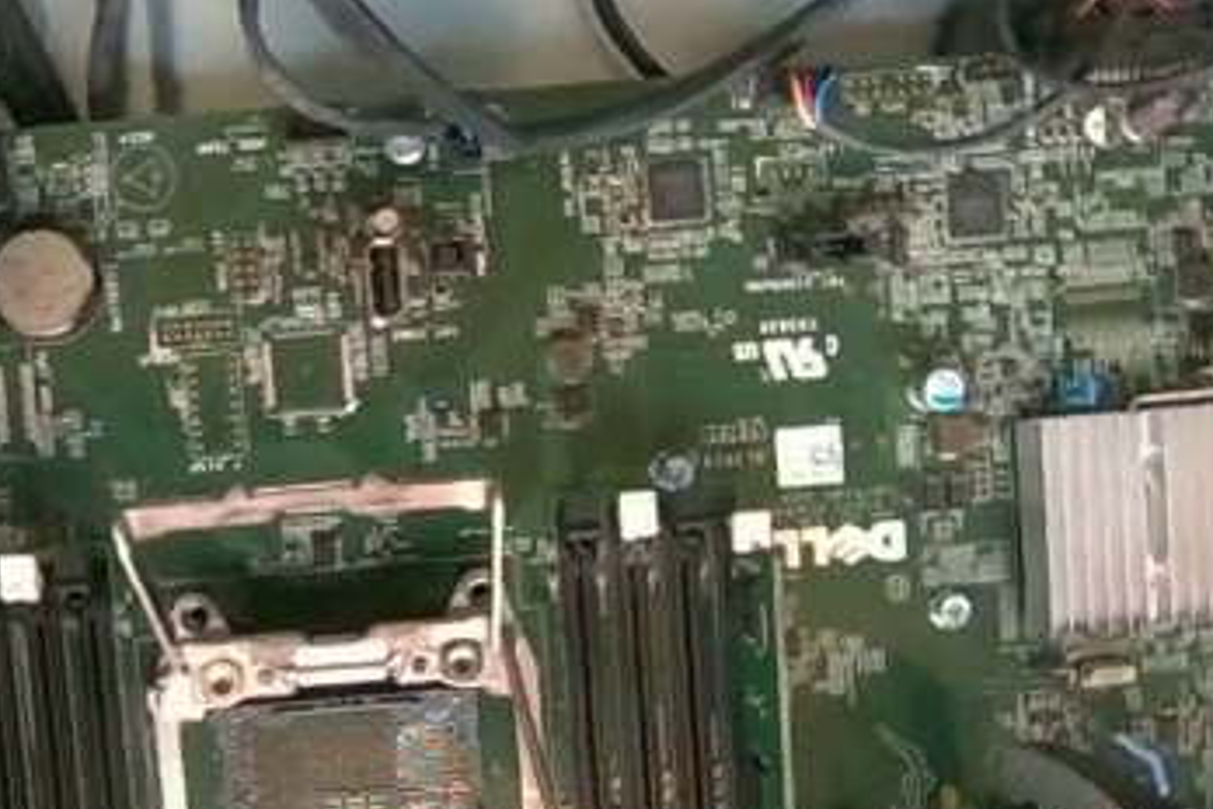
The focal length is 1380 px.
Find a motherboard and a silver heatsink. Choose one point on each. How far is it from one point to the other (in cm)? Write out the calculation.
Motherboard: at (901, 524), depth ≈ 27.5 cm
Silver heatsink: at (1141, 503), depth ≈ 26.5 cm
Difference in the image plane ≈ 4.3 cm
Depth difference = 27.5 − 26.5 = 1.0 cm
Distance = √(difference in the image plane² + depth difference²) = √(4.3² + 1.0²) = 4.4 cm
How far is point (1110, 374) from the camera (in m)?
0.274
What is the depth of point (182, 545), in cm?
27.3
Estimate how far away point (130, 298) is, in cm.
27.0
